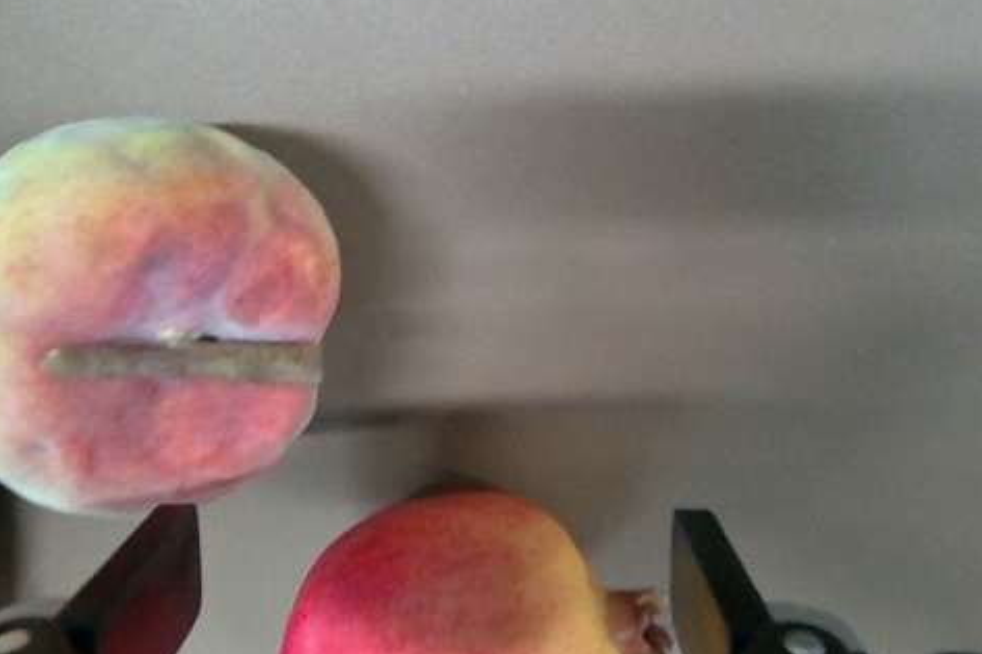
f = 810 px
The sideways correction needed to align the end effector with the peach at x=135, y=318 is 5 centimetres left.
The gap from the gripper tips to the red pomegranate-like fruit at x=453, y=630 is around 2 centimetres.
